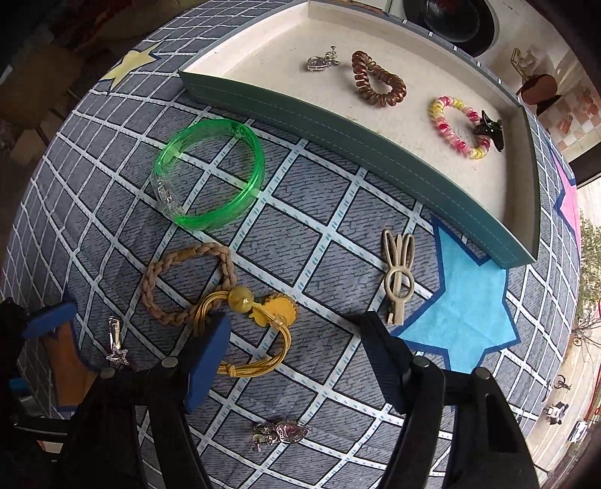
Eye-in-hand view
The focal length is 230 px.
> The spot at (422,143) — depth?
13.6 cm.
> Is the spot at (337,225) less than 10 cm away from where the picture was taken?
No.
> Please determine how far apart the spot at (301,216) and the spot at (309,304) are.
5.0 cm.
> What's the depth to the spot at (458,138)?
12.8 cm.
